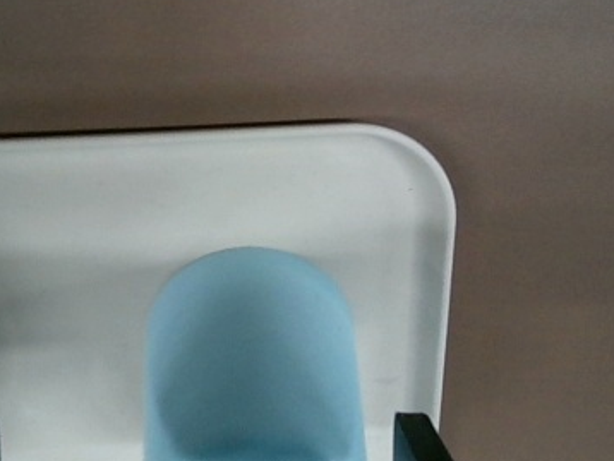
The z-distance from the camera to the surface at x=587, y=242 is 25.4 centimetres.
Looking through the camera, the surface at x=160, y=45 is about 20.4 centimetres away.
The range from the camera to the surface at x=72, y=64 is 20.3 centimetres.
The estimated distance from the surface at x=235, y=199 to the surface at x=48, y=249 is 6.7 centimetres.
From the look of it, the surface at x=235, y=199 is 22.6 centimetres from the camera.
Of the surface at x=114, y=2 and the surface at x=16, y=340, the one with the larger depth is the surface at x=16, y=340.
Measured from the camera, the surface at x=48, y=249 is 22.4 centimetres away.
